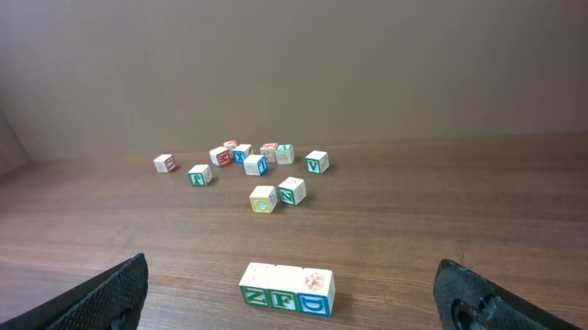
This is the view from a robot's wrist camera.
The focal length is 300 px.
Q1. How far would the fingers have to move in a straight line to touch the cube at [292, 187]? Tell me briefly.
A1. Looks like 0.351m.

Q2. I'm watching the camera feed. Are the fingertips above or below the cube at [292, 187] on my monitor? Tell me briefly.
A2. The fingertips appear below the cube at [292, 187] in the picture.

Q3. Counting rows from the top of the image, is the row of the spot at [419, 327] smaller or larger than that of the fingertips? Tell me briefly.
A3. The row number is larger for the spot at [419, 327].

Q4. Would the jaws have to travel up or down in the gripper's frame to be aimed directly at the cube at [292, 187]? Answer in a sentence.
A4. It's down.

